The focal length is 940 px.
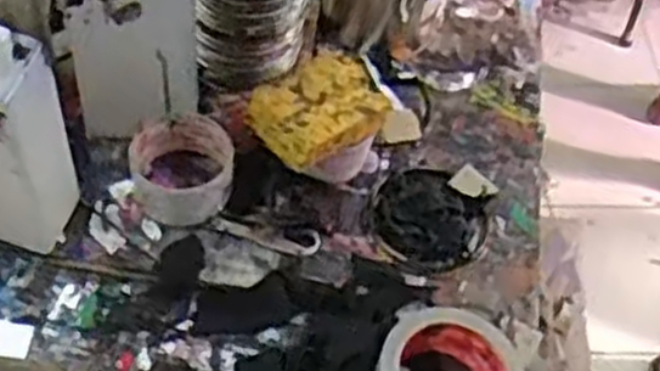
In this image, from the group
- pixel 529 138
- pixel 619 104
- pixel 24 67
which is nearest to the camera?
pixel 24 67

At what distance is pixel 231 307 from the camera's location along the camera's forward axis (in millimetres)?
727

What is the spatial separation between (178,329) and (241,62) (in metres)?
0.240

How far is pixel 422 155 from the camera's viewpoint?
0.830 m

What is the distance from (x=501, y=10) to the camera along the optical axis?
0.951 meters

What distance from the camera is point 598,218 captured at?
6.094 ft

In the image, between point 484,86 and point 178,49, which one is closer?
point 178,49

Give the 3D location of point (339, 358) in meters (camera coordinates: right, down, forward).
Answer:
(0.007, 0.130, 0.717)

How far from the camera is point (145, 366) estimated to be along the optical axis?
2.287 ft

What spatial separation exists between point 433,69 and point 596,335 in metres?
0.952

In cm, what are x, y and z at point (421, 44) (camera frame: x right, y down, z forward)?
(8.7, -13.5, 90.6)

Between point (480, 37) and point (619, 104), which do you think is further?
point (619, 104)

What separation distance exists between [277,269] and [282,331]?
50 mm

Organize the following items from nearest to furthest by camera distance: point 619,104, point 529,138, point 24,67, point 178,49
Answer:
1. point 24,67
2. point 178,49
3. point 529,138
4. point 619,104

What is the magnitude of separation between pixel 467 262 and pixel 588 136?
128.1 centimetres

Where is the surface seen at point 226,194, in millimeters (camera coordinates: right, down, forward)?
(-82, 7, 740)

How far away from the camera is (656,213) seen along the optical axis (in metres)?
1.881

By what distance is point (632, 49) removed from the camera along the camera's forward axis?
2.168 m

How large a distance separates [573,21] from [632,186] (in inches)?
17.24

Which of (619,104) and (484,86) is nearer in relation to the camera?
(484,86)

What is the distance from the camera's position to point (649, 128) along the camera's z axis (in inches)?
78.93

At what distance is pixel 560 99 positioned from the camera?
2.015 m

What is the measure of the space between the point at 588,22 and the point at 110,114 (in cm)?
160.9
